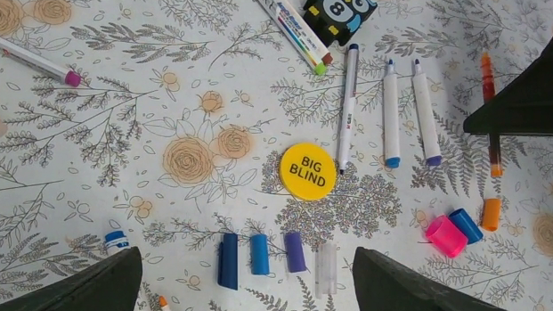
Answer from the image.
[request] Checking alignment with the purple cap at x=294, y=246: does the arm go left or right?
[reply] right
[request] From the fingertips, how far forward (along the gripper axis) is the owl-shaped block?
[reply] 28.8 cm
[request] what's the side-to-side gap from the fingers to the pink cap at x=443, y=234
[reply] right: 17.1 cm
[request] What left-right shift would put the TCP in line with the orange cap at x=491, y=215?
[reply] right: 23.0 cm
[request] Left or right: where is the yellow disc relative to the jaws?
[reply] right
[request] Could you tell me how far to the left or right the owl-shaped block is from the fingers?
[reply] right: 8.4 cm
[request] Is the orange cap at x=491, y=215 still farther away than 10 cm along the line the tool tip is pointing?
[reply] yep
